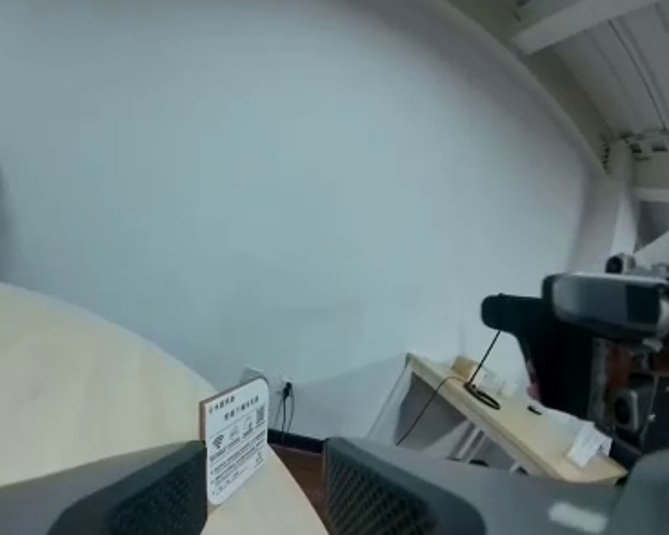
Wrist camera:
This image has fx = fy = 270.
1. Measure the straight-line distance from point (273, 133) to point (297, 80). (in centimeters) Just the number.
26.9
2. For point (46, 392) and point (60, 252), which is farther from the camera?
point (60, 252)
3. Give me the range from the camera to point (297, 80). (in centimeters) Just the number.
110.6
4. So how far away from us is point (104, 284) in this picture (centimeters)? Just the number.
93.1
